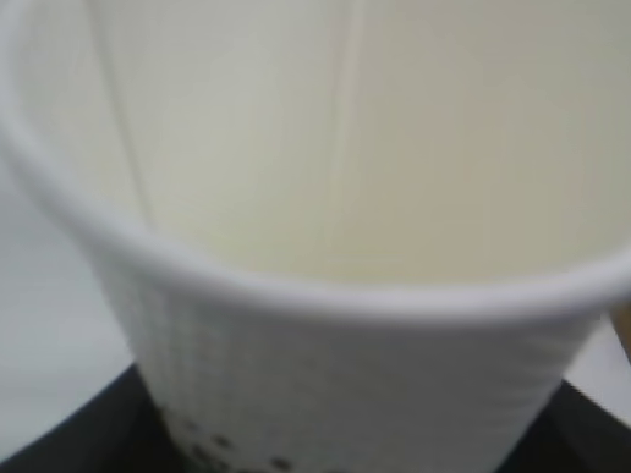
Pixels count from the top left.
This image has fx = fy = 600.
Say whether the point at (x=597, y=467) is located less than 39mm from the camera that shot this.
Nope.
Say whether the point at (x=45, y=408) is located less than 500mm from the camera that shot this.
Yep.
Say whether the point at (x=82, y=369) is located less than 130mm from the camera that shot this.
Nope.
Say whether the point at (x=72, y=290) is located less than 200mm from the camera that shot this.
Nope.
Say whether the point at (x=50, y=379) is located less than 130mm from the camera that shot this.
Nope.
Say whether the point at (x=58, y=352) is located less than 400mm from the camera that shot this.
Yep.
